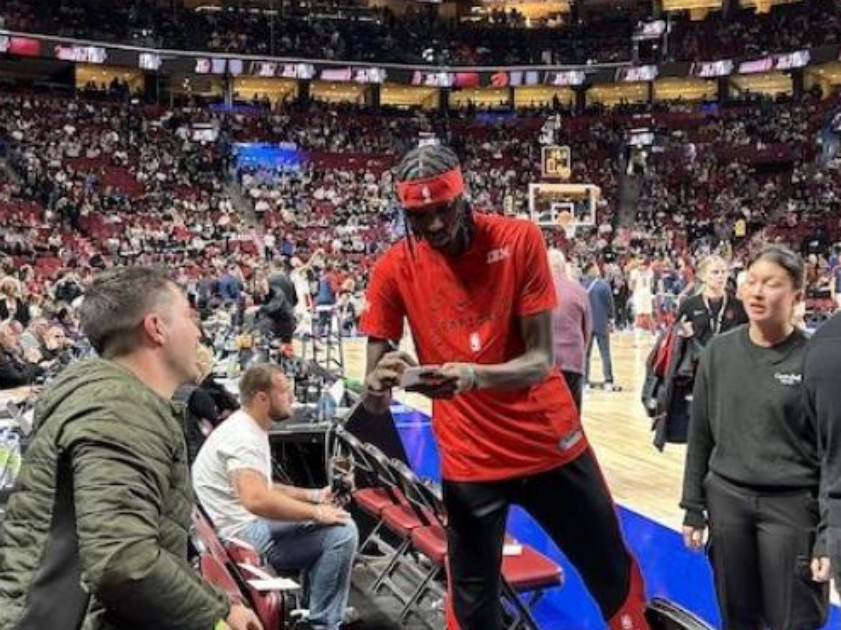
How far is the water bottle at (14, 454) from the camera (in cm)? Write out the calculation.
Edges: (17, 431), (13, 484)
Actual size: about 30.2 cm
Size in the image = sqrt((17 - 13)^2 + (484 - 431)^2) = 53 px
Focal length: about 990 px
Distance = focal length * actual size / size in the image = 990 * 30.2 / 53 = 564.1 cm
